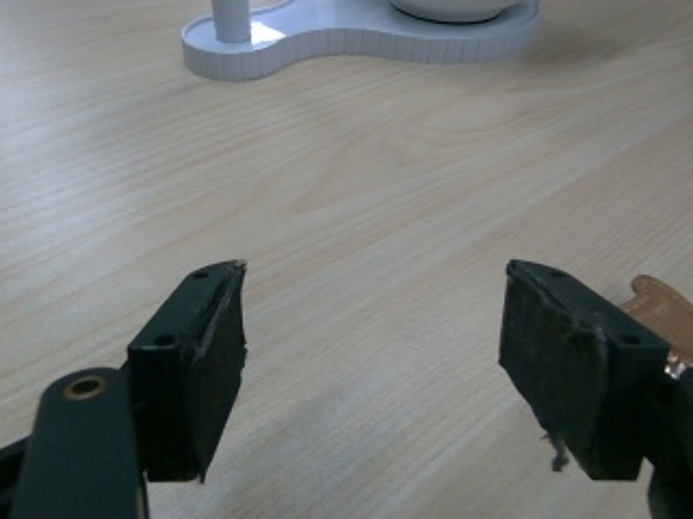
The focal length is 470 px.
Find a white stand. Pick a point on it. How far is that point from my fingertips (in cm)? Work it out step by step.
Where the fingertips would meet: at (375, 290), depth ≈ 11.4 cm
White stand: at (302, 29), depth ≈ 27.2 cm
Forward = object depth - fingertip depth = 27.2 - 11.4 = 15.8 cm
Right of the fingertips ≈ -2.9 cm
Down from the fingertips ≈ -14.1 cm
Distance = √(forward² + right² + down²) = √(15.8² + (-2.9)² + (-14.1)²) = 21.4 cm
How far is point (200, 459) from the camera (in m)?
0.070
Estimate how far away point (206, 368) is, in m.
0.074
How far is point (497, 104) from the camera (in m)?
0.252
